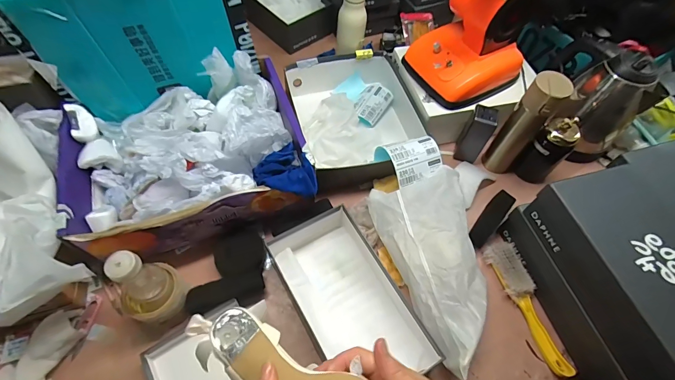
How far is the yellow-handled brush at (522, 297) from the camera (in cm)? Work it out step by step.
Edges: (492, 241), (572, 376)
True size across the line of sight ≈ 27.9 cm
Size in the image = √((572 - 492)² + (376 - 241)²) = 157 px
Focal length ≈ 340 px
Distance from the camera = focal length · true size / size in the image = 340 · 27.9 / 157 = 60.4 cm
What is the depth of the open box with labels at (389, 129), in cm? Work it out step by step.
Edges: (332, 55), (373, 180)
True size across the line of sight ≈ 30.3 cm
Size in the image = √((373 - 332)² + (180 - 55)²) = 132 px
Distance from the camera = focal length · true size / size in the image = 340 · 30.3 / 132 = 78.0 cm
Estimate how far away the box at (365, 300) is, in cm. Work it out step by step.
Edges: (319, 214), (425, 373)
True size across the line of sight ≈ 32.4 cm
Size in the image = √((425 - 319)² + (373 - 214)²) = 191 px
Distance from the camera = focal length · true size / size in the image = 340 · 32.4 / 191 = 57.7 cm
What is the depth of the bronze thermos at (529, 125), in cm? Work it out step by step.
Edges: (563, 74), (484, 167)
True size across the line of sight ≈ 24.2 cm
Size in the image = √((563 - 484)² + (167 - 74)²) = 122 px
Distance from the camera = focal length · true size / size in the image = 340 · 24.2 / 122 = 67.4 cm
